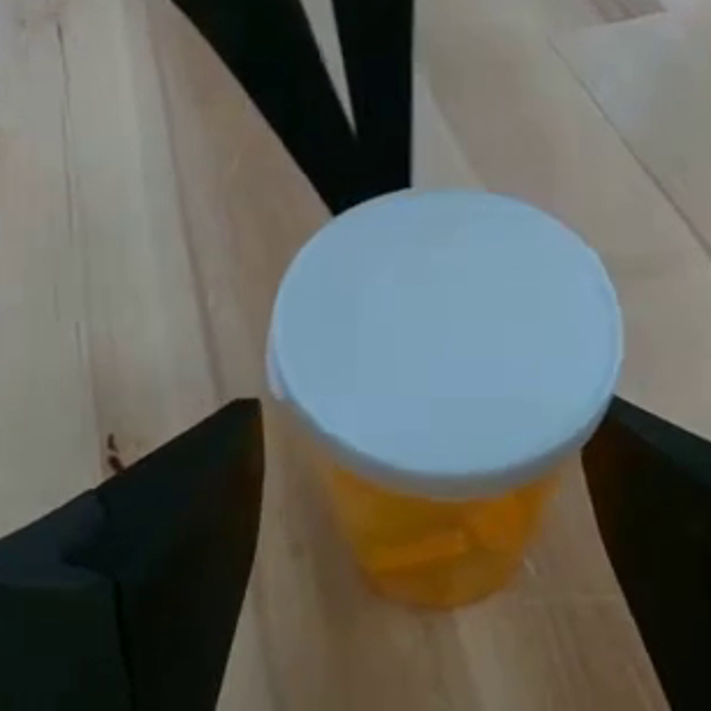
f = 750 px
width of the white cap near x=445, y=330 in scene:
4.3 centimeters
